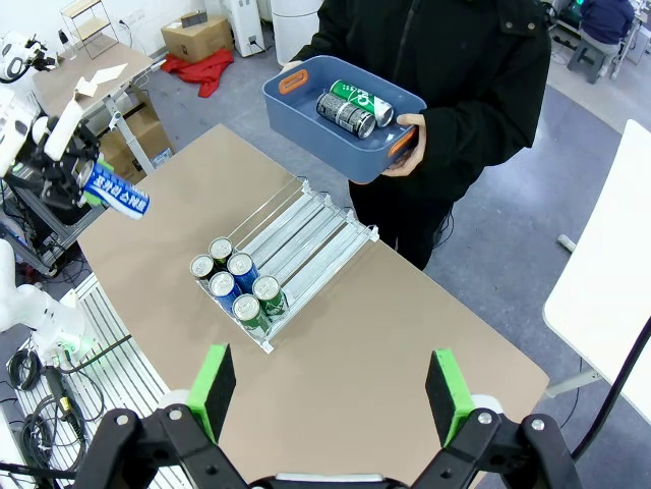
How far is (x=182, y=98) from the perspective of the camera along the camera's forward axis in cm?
258.2

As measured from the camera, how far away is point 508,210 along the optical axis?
1.951 meters

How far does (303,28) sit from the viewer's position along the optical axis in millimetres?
2221

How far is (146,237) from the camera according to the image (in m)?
0.923

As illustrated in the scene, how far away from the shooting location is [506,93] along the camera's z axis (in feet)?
1.974

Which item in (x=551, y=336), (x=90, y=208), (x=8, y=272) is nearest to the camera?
(x=8, y=272)

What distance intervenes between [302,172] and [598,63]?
3116mm

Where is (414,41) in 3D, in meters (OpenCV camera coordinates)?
(0.175, -0.413, 0.610)

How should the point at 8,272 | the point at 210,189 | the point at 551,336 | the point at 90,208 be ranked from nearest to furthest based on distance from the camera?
the point at 8,272 < the point at 210,189 < the point at 551,336 < the point at 90,208

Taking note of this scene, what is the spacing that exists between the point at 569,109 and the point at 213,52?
306.9 centimetres

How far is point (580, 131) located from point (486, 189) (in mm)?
1201

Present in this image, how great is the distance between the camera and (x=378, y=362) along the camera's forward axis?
73.5 centimetres

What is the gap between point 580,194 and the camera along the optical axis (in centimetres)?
197.5

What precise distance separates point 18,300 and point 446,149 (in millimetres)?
1028

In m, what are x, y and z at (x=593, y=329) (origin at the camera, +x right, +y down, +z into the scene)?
(0.672, 0.185, 0.725)

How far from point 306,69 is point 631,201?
1.098 meters

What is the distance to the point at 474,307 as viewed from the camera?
5.610ft

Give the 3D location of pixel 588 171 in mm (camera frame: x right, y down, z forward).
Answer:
(1868, -590, 2064)

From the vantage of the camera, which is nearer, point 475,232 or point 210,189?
point 210,189

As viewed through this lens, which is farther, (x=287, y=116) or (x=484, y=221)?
(x=484, y=221)

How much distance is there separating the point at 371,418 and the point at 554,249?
1708mm

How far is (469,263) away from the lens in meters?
1.818

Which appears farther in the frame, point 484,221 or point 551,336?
point 484,221
